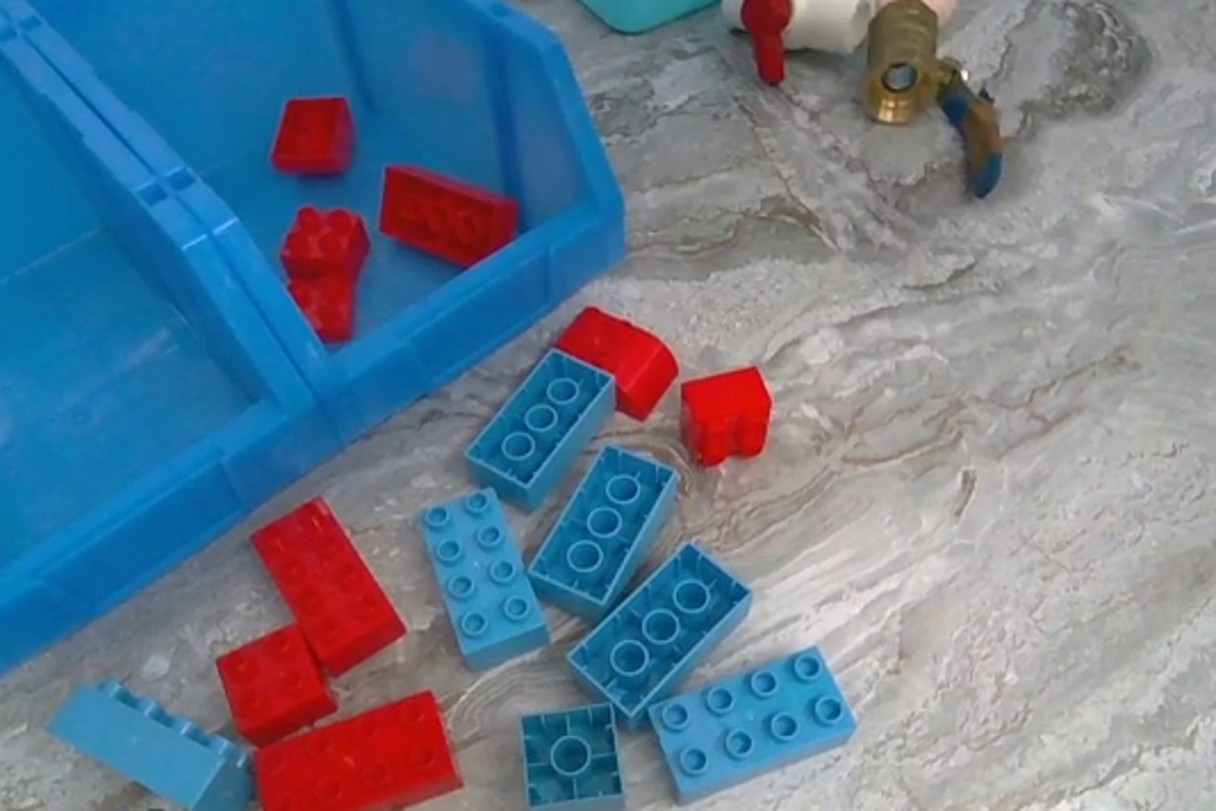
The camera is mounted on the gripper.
Q: Cropping away the half of the image without the brass fitting, which half would be kept, left or right?
A: right
Q: Would light from a torch held at the brass fitting have to travel left or right across the picture to reach the red rectangular plastic brick at x=342, y=609?
A: left
Q: Someone directly behind the camera, looking where it looks, wants to face the red rectangular plastic brick at x=342, y=609. Should they turn right or left?
A: left
